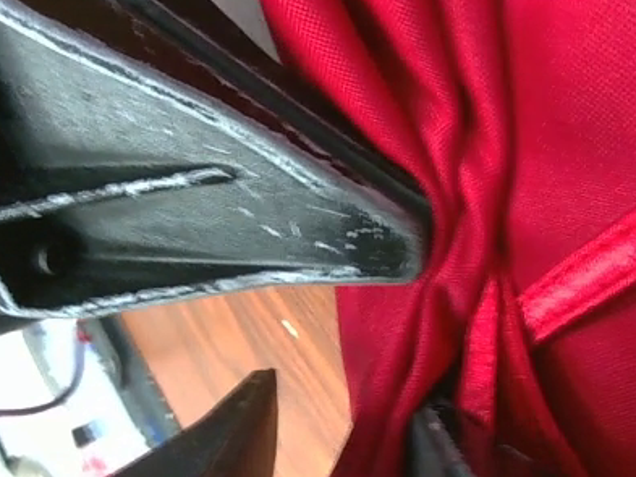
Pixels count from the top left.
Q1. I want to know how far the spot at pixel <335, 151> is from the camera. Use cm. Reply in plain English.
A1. The spot at pixel <335, 151> lies at roughly 10.9 centimeters from the camera.

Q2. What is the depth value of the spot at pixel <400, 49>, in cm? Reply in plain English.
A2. The estimated depth of the spot at pixel <400, 49> from the camera is 10.4 centimeters.

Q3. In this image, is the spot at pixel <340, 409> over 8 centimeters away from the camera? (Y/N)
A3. Y.

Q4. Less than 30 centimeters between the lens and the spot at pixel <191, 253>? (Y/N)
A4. Y.

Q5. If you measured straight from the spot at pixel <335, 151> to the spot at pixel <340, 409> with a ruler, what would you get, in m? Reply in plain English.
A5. The spot at pixel <335, 151> and the spot at pixel <340, 409> sit about 0.105 meters from each other.

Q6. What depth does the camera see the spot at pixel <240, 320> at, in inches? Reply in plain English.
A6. The distance between the lens and the spot at pixel <240, 320> is 9.2 inches.

